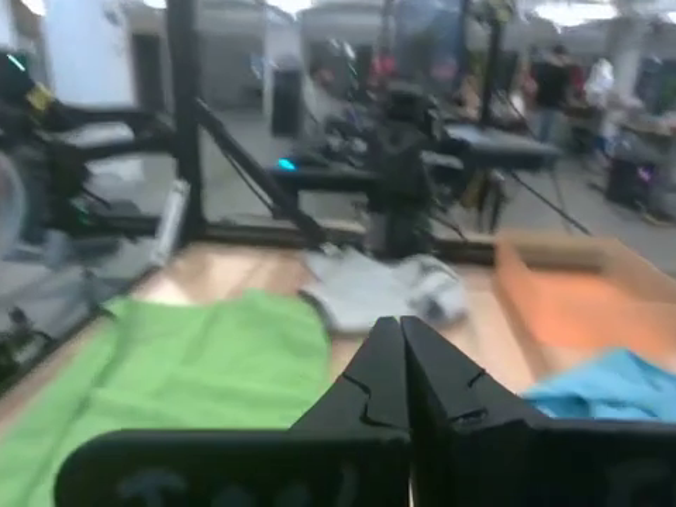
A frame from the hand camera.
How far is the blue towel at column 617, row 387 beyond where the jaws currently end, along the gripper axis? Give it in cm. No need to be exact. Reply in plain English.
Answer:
Only counting the approach direction, the blue towel at column 617, row 387 is forward of the fingertip plane by 26 centimeters.
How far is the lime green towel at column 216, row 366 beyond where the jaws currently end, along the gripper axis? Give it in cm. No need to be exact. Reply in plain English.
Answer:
Only counting the approach direction, the lime green towel at column 216, row 366 is forward of the fingertip plane by 30 centimeters.
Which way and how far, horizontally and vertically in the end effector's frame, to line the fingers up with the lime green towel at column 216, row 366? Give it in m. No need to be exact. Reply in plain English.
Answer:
The sideways and vertical offset from the gripper's axis to the lime green towel at column 216, row 366 is 0.15 meters to the left and 0.21 meters down.
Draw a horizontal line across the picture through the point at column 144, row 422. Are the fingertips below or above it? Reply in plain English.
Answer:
The fingertips appear above the point at column 144, row 422 in the picture.
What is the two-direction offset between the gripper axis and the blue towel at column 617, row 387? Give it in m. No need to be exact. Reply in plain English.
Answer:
The in-plane displacement from the gripper axis to the blue towel at column 617, row 387 amounts to 0.24 meters to the right and 0.21 meters down.
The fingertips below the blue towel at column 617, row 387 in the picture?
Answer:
No.
